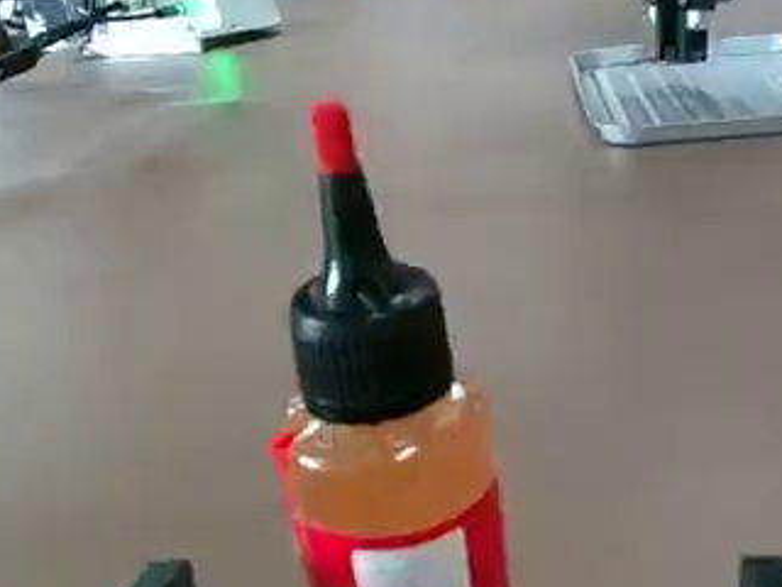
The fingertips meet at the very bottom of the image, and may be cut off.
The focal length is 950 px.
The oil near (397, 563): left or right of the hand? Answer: Left
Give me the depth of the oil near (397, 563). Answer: 13.4 cm
